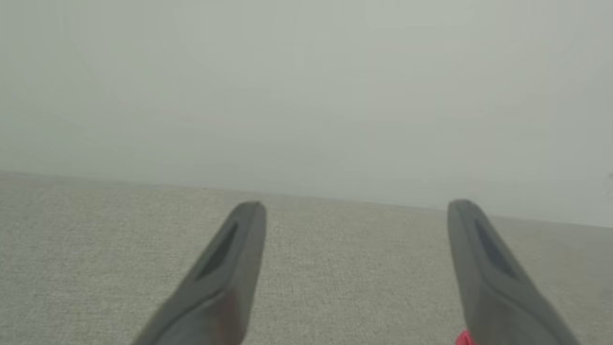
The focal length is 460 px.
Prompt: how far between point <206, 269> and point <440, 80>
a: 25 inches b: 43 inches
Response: a

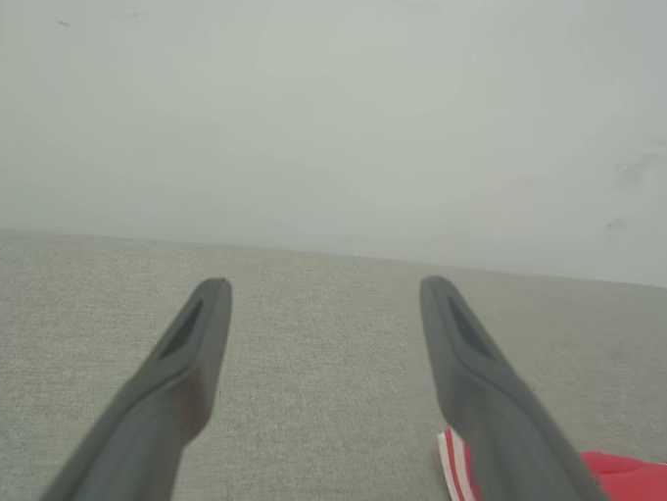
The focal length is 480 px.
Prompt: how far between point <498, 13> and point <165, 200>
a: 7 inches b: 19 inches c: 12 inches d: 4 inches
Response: b

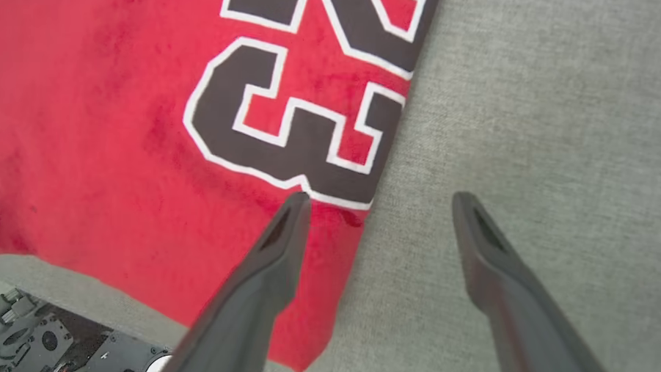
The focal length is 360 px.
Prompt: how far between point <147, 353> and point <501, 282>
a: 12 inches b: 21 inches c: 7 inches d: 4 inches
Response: b

